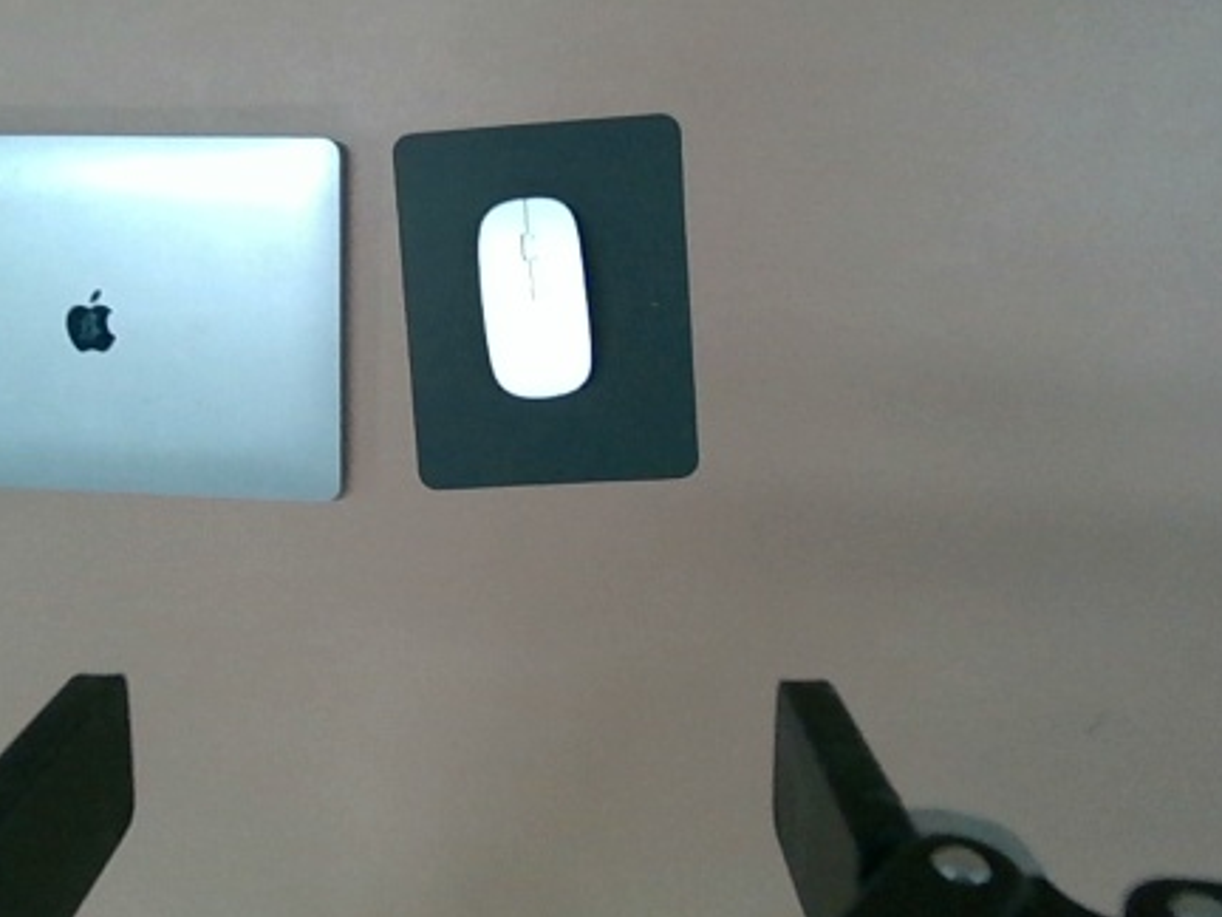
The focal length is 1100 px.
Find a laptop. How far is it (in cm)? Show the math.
Position in the image: (94, 312)
Edges: (90, 491), (93, 138)
Size in pixels = sqrt((93 - 90)**2 + (491 - 138)**2) = 353 px
Real size ~ 21.1 cm
Distance from the camera = focal length * real size / size in pixels = 1100 * 21.1 / 353 = 65.8 cm
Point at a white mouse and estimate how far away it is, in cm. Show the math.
Position in the image: (533, 281)
Edges: (522, 200), (546, 397)
Size in pixels = sqrt((546 - 522)**2 + (397 - 200)**2) = 198 px
Real size ~ 11.1 cm
Distance from the camera = focal length * real size / size in pixels = 1100 * 11.1 / 198 = 61.7 cm
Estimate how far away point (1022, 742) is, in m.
0.639
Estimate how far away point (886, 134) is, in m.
0.609
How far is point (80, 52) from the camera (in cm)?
63.9
